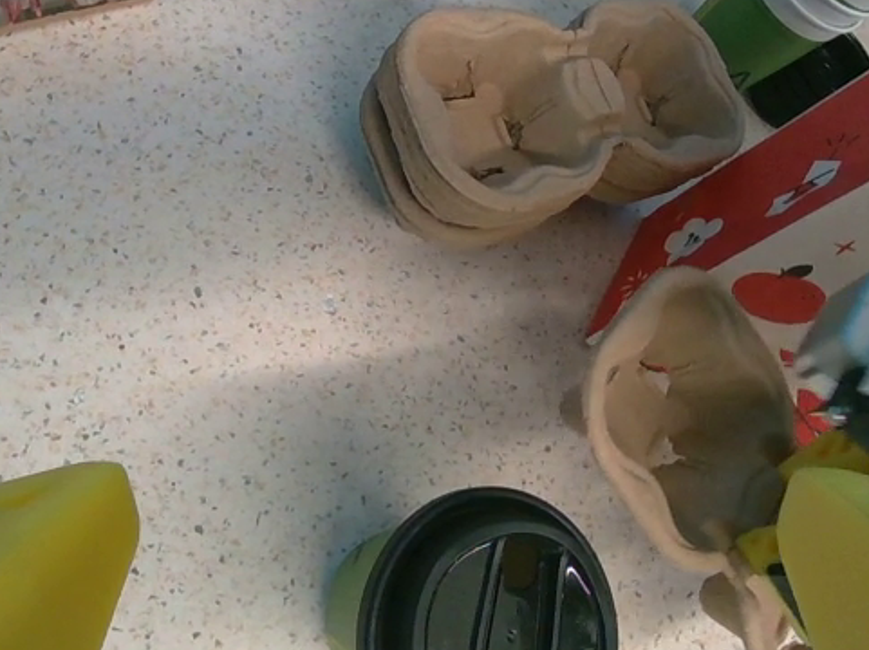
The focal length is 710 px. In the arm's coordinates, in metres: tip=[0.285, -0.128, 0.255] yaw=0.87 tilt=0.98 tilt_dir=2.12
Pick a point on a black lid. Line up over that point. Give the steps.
Black lid: at (488, 585)
Where the gripper would land: (216, 544)
Gap right in the picture ≈ 0.066 m
Gap up in the picture ≈ -0.013 m
Picture right, in the arm's axes = (cos(yaw), sin(yaw)) = (cos(0.87), sin(0.87)) = (0.645, 0.764)
Picture up, in the arm's axes = (-sin(yaw), cos(yaw)) = (-0.764, 0.645)
Move = gap right × picture right + gap up × picture up = 0.066 × (0.645, 0.764) + (-0.013) × (-0.764, 0.645) = (0.053, 0.042) m
Target = tip + move = (0.285, -0.128) + (0.053, 0.042) = (0.338, -0.086) m
Length of the move = √(0.053² + 0.042²) = 0.068 m
Lined up already (within 0.02 m)? 0.068 ≥ 0.02, so no
